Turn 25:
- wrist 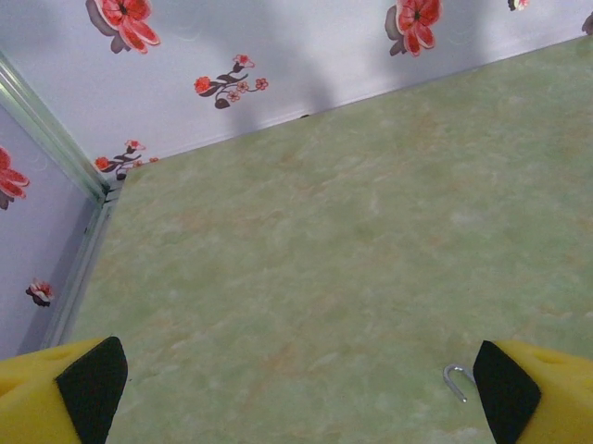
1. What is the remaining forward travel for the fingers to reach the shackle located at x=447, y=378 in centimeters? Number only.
13.0
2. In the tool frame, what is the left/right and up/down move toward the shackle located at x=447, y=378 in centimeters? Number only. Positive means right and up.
(12.1, -18.6)
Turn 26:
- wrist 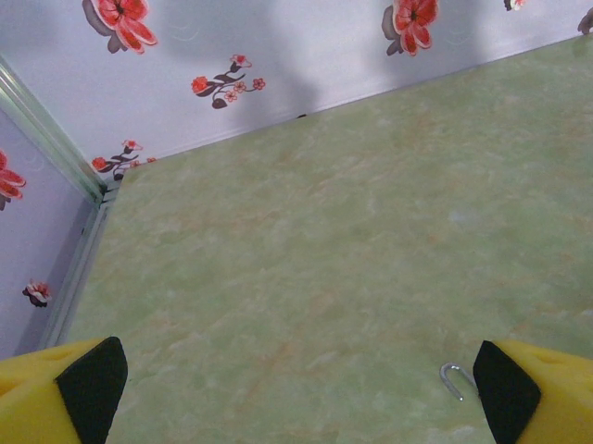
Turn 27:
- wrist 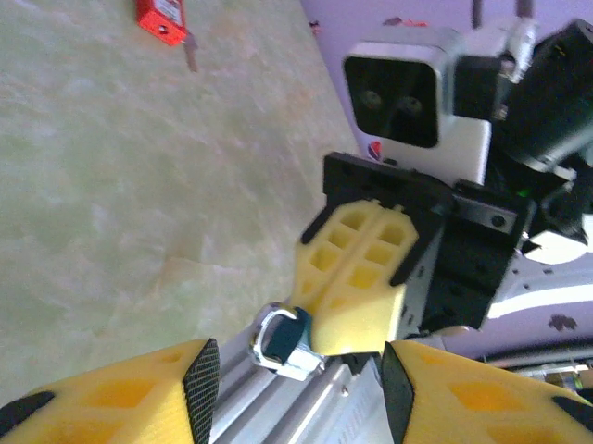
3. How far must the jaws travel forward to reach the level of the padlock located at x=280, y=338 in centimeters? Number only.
2.2
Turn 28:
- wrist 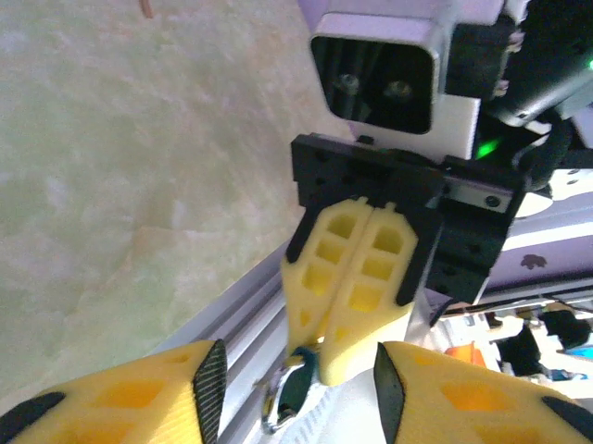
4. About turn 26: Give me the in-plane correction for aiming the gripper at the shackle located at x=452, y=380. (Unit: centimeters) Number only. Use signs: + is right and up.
(12.5, -18.7)
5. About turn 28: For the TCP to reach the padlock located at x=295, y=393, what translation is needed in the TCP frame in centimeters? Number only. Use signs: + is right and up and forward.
(-0.2, -3.1, 0.5)
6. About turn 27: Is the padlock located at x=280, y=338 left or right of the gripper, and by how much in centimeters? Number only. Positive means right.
-0.7
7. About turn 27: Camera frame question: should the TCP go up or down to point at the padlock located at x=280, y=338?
down
